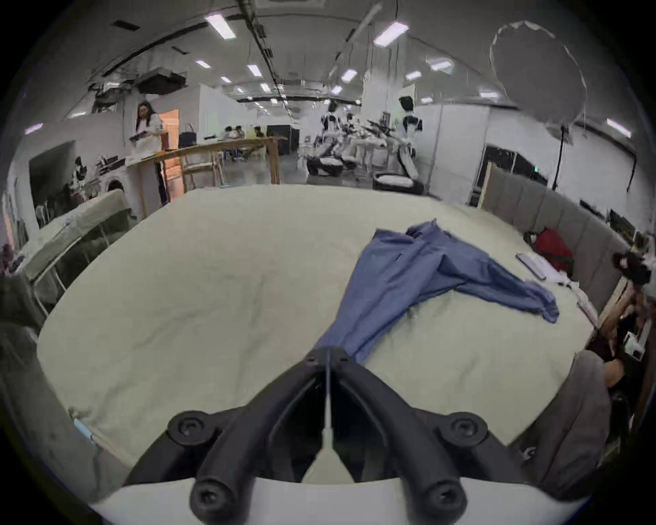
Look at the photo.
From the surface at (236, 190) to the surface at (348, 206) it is 0.586 meters.
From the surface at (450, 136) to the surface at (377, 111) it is 3.184 meters.
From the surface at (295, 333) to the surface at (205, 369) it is 0.134 meters.
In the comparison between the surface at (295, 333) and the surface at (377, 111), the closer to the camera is the surface at (295, 333).
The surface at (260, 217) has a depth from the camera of 0.589 meters.
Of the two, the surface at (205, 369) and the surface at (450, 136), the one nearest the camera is the surface at (205, 369).
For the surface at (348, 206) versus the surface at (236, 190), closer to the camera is the surface at (348, 206).
